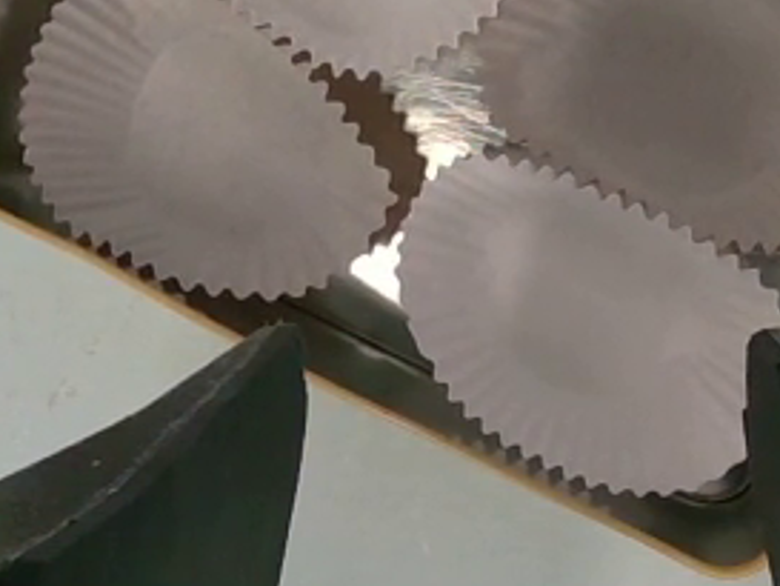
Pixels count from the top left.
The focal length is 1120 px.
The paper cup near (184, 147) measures 55 millimetres across.
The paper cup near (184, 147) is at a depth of 250 millimetres.
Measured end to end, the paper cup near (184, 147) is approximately 83 millimetres.
